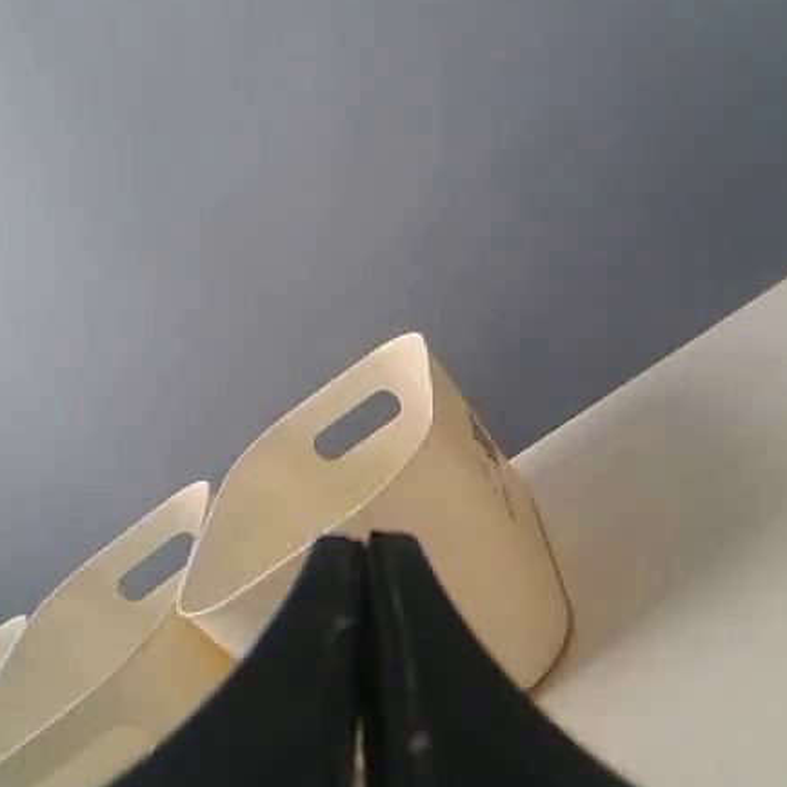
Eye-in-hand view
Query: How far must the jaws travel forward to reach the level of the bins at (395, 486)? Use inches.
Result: 10.7
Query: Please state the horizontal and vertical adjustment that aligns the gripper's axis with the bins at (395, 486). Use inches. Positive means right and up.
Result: [0.6, -5.1]
